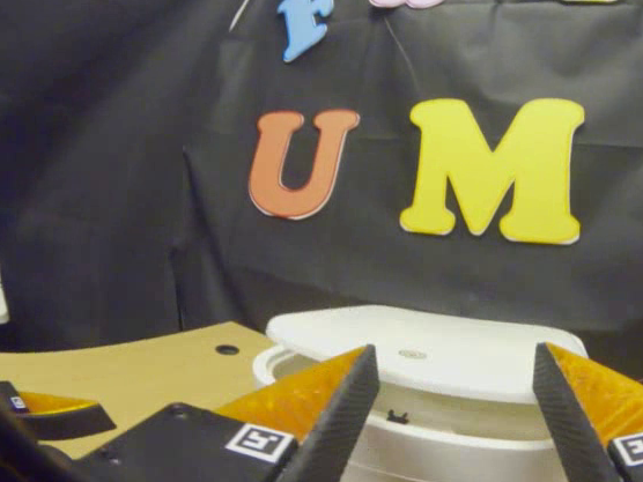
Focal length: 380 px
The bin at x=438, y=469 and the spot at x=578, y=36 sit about 82 centimetres from each other.
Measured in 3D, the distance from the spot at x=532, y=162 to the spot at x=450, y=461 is 61 centimetres.
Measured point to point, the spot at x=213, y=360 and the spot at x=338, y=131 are 66 centimetres apart.
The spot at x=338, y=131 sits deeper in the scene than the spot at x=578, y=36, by 34 centimetres.
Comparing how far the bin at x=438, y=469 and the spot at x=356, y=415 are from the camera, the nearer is the spot at x=356, y=415.
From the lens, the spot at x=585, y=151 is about 51 centimetres away.
